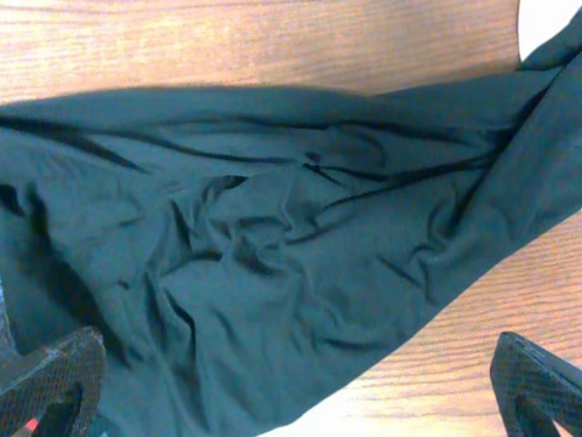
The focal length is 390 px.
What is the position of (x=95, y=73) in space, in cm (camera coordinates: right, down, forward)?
(-17.7, -13.1, 35.7)

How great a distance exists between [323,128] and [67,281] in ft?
0.813

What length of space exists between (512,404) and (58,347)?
99mm

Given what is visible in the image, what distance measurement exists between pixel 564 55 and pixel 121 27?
1.263 ft

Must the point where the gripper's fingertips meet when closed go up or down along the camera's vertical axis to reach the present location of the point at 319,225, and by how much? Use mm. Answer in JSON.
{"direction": "up", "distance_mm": 29}

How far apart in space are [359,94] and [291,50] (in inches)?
2.84

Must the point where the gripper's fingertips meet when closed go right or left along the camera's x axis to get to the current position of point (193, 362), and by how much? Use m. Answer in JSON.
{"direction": "left", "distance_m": 0.078}

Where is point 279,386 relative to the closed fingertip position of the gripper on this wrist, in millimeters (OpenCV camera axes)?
(-10, 95, 208)

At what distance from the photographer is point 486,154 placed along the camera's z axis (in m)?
0.316

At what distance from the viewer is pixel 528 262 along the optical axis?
30.2 cm

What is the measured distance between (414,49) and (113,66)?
0.880 feet

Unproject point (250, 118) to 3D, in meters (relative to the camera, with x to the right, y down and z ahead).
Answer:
(-0.035, -0.086, 0.339)

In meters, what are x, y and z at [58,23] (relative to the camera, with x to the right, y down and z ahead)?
(-0.217, -0.182, 0.368)

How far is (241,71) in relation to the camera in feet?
1.135

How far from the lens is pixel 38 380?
74 millimetres

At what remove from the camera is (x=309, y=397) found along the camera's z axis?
0.985 feet

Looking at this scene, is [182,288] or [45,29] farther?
[45,29]

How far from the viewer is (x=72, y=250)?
33.3 cm

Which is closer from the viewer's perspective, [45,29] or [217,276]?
[217,276]

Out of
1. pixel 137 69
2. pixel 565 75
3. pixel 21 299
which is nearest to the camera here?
pixel 565 75

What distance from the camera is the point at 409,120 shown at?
0.326 m

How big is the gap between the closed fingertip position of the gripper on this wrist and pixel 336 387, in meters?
0.228

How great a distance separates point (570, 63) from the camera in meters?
0.302

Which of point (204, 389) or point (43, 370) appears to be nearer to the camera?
point (43, 370)

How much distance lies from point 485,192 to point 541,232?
53 millimetres

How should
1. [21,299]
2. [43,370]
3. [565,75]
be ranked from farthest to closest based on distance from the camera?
[21,299], [565,75], [43,370]

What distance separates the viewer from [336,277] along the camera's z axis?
1.024 ft
